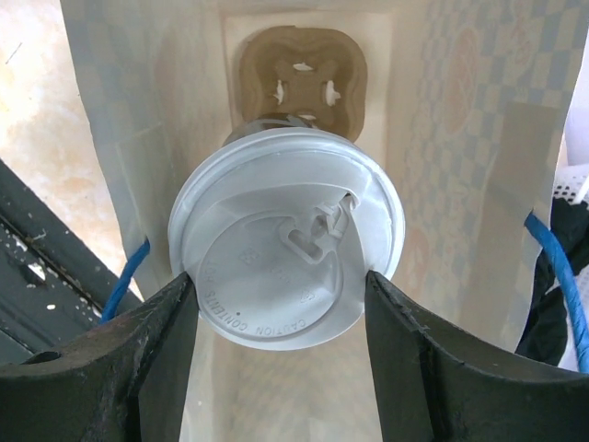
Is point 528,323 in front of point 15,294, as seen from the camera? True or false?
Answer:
false
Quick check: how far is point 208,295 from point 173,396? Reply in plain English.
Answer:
About 1.6 inches.
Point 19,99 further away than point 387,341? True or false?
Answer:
true
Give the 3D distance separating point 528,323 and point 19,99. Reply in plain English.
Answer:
Around 27.2 inches, point to point.
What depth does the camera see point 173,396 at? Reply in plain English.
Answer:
It's about 4.1 inches away.
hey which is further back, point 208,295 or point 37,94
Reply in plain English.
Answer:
Point 37,94, by depth.
